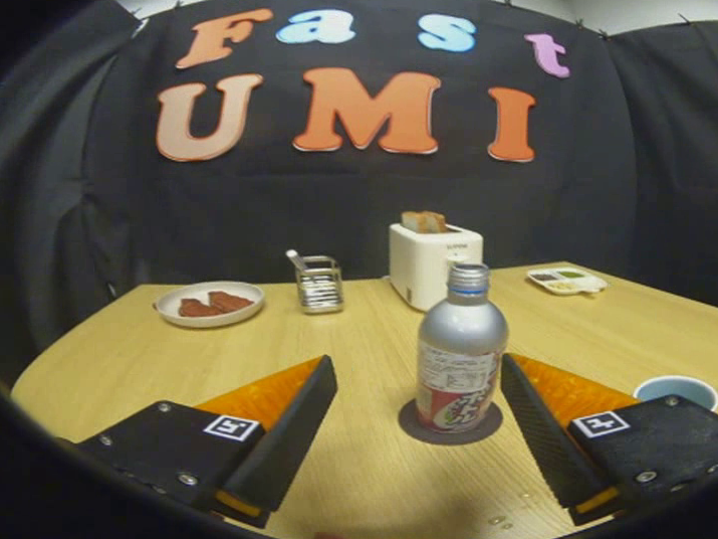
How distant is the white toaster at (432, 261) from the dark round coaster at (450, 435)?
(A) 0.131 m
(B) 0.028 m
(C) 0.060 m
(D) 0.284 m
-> (D) 0.284 m
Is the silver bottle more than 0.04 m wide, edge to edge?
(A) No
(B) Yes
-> (B) Yes
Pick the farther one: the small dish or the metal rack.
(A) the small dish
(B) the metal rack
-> (A) the small dish
